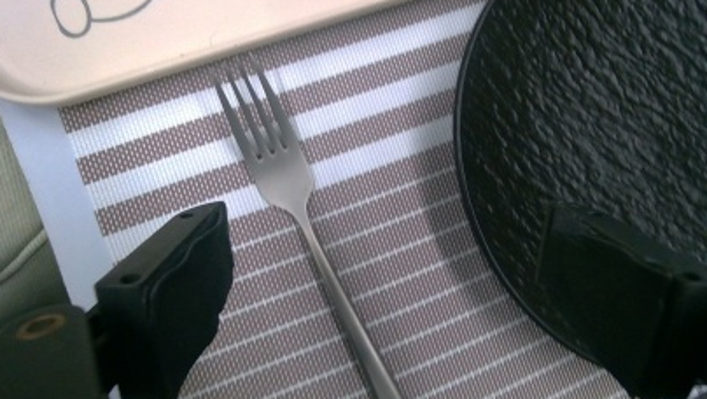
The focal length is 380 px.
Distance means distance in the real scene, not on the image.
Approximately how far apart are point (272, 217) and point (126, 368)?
0.101 meters

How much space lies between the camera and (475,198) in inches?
5.96

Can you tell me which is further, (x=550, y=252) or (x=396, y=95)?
(x=396, y=95)

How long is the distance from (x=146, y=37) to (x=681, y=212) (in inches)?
9.92

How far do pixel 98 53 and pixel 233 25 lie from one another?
5.6 centimetres

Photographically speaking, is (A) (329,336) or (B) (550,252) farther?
(A) (329,336)

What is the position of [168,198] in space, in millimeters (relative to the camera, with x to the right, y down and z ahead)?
(-77, 0, 158)

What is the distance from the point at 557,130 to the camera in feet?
0.557

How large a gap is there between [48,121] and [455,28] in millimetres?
181

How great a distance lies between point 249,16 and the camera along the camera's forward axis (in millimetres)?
162

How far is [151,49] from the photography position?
15.8cm

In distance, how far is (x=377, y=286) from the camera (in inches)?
6.56

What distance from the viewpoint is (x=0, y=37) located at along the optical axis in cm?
15.1

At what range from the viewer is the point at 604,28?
172mm

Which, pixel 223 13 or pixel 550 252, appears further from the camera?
pixel 223 13

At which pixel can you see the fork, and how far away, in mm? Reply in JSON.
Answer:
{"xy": [287, 177], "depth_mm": 163}

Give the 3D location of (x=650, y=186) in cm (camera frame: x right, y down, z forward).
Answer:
(13.8, -0.6, 17.6)

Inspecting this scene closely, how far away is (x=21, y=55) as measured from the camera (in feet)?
0.497
